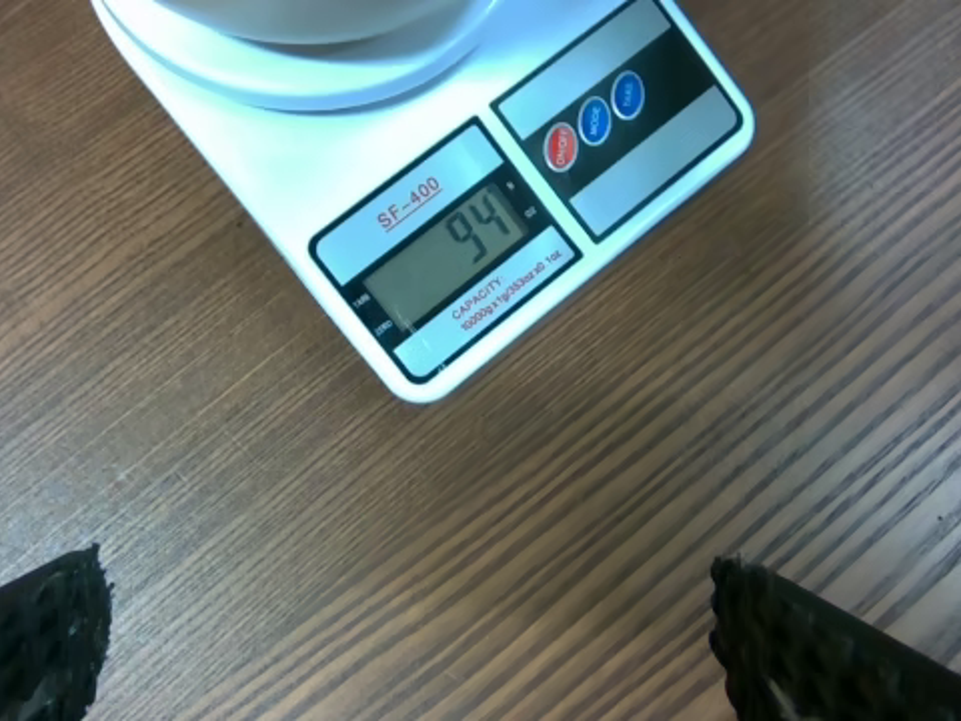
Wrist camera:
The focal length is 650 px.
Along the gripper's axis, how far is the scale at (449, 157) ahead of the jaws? 13.7 centimeters
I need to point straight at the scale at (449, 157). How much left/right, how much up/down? 0.7 centimeters right; 4.1 centimeters up
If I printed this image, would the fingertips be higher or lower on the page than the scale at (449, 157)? lower
